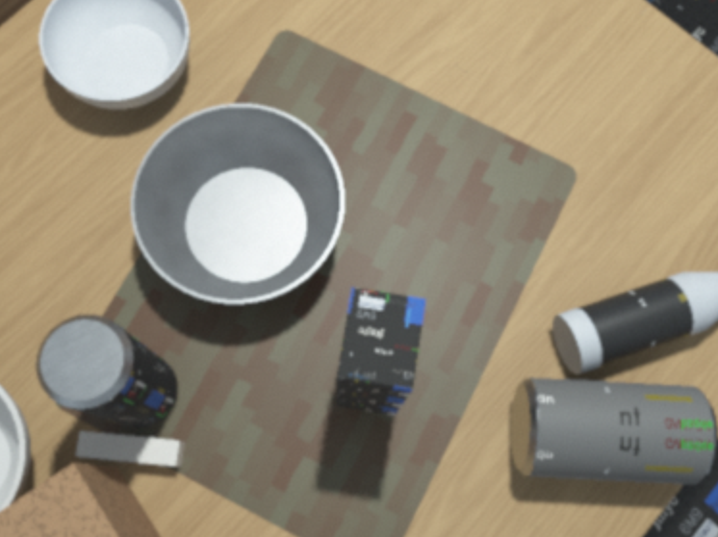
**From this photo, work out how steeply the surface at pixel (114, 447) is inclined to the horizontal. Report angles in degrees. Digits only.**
1

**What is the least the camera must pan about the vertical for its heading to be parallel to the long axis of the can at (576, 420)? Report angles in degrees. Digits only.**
88

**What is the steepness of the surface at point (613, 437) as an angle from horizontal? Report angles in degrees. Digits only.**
13

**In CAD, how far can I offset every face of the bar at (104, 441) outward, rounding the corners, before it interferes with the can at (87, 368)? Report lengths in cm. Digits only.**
0.7

